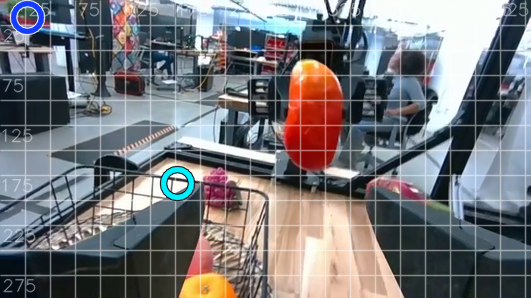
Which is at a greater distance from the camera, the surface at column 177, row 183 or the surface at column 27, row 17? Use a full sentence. Between the surface at column 177, row 183 and the surface at column 27, row 17, the one lying at greater depth is the surface at column 27, row 17.
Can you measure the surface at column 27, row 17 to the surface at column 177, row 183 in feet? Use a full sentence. The distance from the surface at column 27, row 17 to the surface at column 177, row 183 is 12.7 ft.
